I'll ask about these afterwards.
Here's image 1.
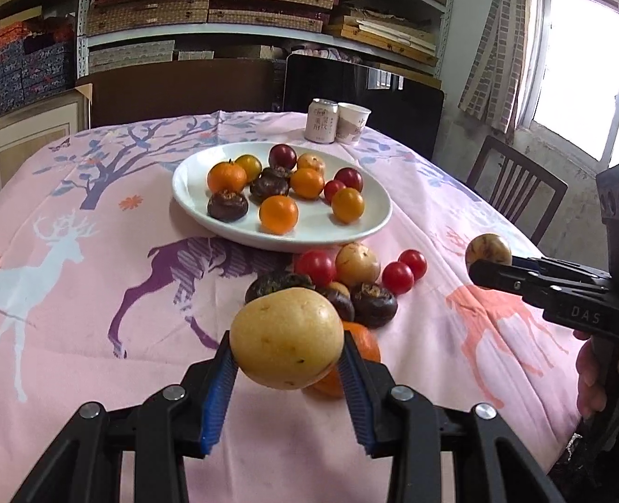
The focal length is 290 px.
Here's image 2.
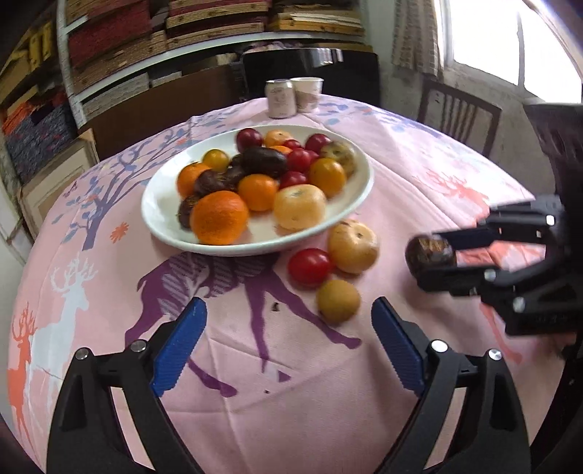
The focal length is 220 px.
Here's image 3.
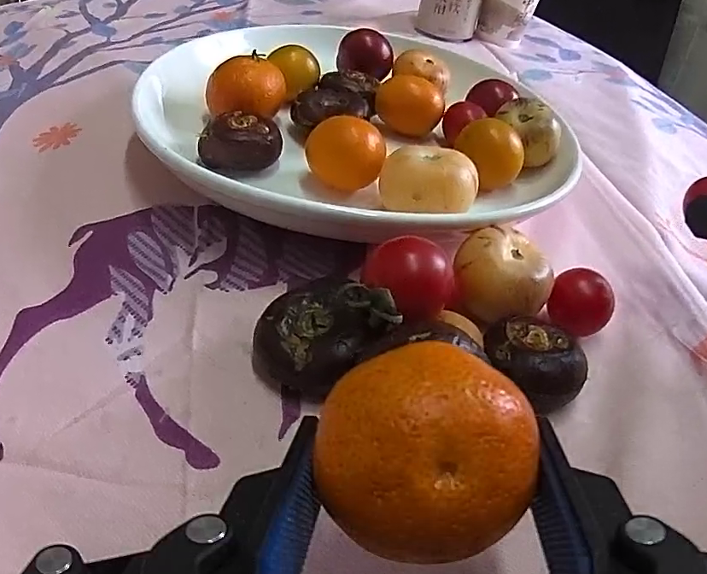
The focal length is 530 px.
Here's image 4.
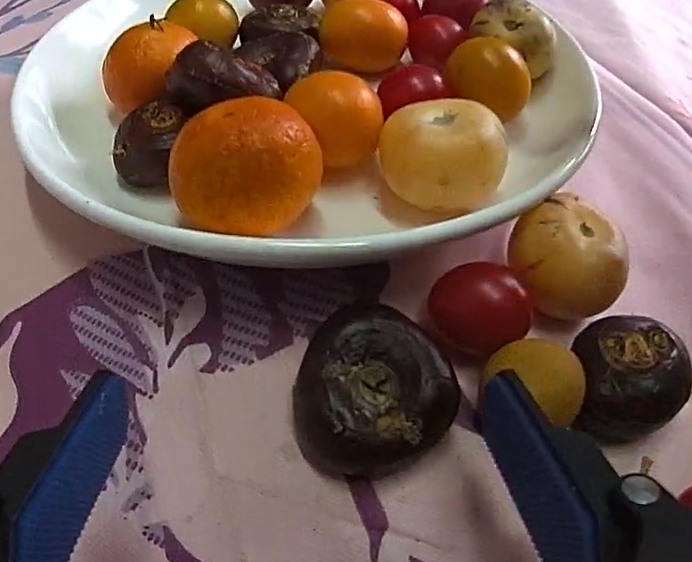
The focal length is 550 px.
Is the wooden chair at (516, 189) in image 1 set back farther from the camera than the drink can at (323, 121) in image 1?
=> Yes.
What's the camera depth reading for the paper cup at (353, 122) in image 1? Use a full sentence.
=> The image puts the paper cup at (353, 122) in image 1 at a depth of 57.0 cm.
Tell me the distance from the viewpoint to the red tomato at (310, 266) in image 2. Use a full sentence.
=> The camera sees the red tomato at (310, 266) in image 2 at a depth of 15.0 cm.
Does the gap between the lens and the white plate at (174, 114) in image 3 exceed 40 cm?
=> No.
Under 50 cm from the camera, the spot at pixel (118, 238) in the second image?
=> Yes.
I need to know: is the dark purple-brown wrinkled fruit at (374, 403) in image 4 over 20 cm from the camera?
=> No.
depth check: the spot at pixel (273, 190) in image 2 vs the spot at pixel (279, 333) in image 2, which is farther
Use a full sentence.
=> Comparing the spot at pixel (279, 333) in image 2 and the spot at pixel (273, 190) in image 2, the more distant object is the spot at pixel (273, 190) in image 2.
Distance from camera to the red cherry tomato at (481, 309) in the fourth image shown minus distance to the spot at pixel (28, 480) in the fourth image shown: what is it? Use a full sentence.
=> Relative to the spot at pixel (28, 480) in the fourth image shown, the red cherry tomato at (481, 309) in the fourth image shown is further back by 7.5 cm.
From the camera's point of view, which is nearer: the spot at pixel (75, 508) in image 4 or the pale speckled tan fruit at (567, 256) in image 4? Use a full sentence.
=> From the camera's viewpoint, the closer of the spot at pixel (75, 508) in image 4 and the pale speckled tan fruit at (567, 256) in image 4 is the spot at pixel (75, 508) in image 4.
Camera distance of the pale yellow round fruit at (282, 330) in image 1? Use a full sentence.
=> The pale yellow round fruit at (282, 330) in image 1 appears at a camera distance of 9.1 cm.
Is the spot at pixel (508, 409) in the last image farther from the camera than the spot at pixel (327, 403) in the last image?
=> No.
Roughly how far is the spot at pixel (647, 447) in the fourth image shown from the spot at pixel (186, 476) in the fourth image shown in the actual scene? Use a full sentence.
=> Measured in 3D, the distance from the spot at pixel (647, 447) in the fourth image shown to the spot at pixel (186, 476) in the fourth image shown is 13.3 cm.
